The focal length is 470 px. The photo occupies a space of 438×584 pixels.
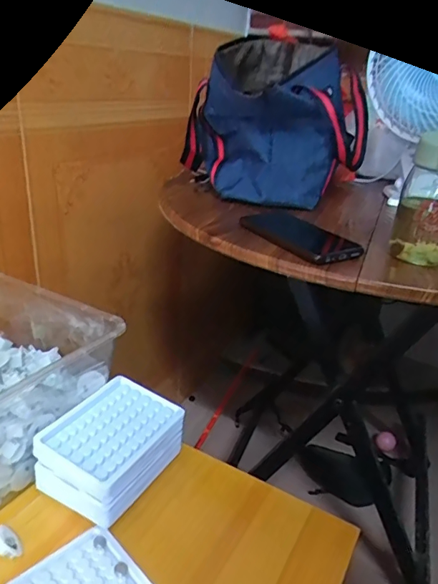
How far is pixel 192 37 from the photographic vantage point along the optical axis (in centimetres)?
89.7

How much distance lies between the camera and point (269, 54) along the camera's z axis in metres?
0.741

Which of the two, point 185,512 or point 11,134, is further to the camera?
point 11,134

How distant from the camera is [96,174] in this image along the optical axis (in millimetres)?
827

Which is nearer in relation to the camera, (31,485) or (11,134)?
(31,485)

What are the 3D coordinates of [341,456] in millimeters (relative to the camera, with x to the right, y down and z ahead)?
(303, 407, 1150)

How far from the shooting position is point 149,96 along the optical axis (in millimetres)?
904

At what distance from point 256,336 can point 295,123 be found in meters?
0.922

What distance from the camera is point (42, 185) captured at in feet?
2.398

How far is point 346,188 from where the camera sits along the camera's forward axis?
2.677 ft

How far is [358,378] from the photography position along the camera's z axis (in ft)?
4.740

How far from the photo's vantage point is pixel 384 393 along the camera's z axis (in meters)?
1.426

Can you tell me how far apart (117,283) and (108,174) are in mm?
222

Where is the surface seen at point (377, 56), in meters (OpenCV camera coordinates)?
(0.216, -0.321, 0.636)

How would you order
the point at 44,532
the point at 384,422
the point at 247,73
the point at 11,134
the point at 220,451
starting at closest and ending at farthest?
1. the point at 44,532
2. the point at 11,134
3. the point at 247,73
4. the point at 220,451
5. the point at 384,422

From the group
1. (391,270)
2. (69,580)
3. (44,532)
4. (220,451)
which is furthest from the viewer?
(220,451)

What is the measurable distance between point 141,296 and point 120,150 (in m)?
0.305

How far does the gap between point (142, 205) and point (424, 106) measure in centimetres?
57.1

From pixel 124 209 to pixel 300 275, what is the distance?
516mm

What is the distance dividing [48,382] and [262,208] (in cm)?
37.7

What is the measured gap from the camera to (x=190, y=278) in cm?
137.1

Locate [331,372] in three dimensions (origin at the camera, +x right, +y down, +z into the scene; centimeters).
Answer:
(35.0, 25.2, 145.8)

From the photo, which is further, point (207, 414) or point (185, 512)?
point (207, 414)
